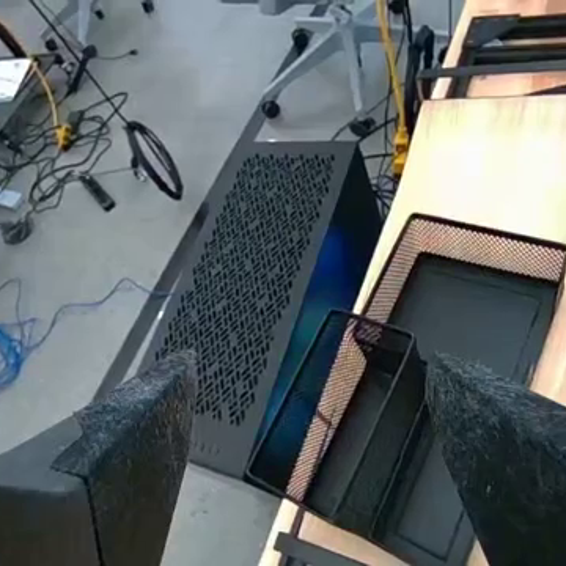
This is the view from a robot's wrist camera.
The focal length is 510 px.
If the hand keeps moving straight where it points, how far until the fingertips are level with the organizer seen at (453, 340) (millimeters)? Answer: about 226 millimeters
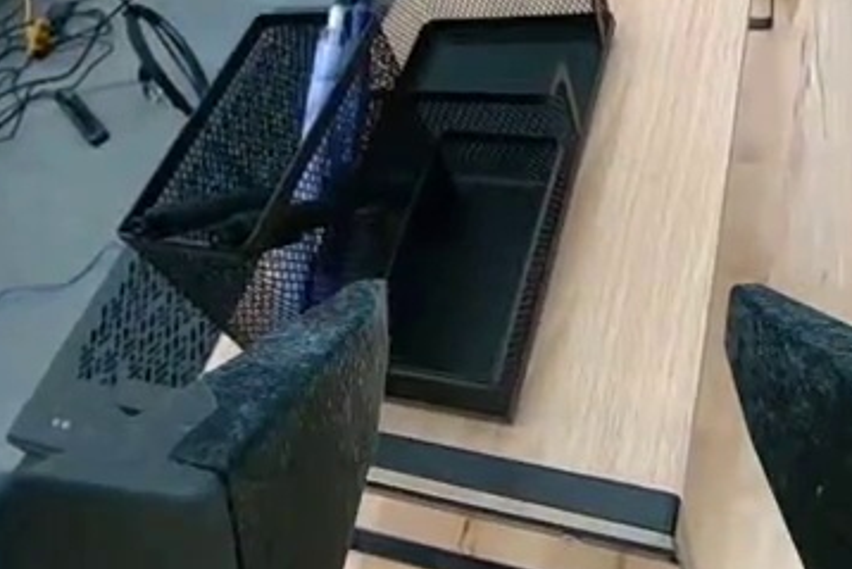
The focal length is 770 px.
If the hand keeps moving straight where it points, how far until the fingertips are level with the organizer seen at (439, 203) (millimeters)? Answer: about 204 millimeters
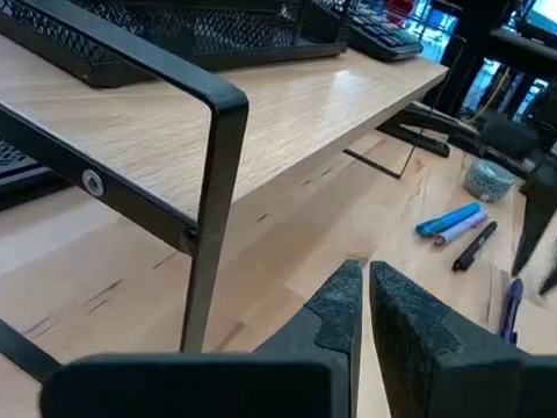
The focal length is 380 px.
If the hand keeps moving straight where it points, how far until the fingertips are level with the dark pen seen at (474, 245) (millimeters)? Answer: about 270 millimeters
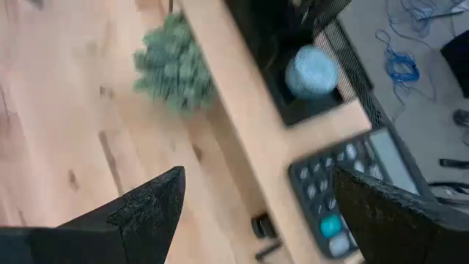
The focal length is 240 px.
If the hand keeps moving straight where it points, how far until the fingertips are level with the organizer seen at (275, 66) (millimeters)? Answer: about 222 millimeters
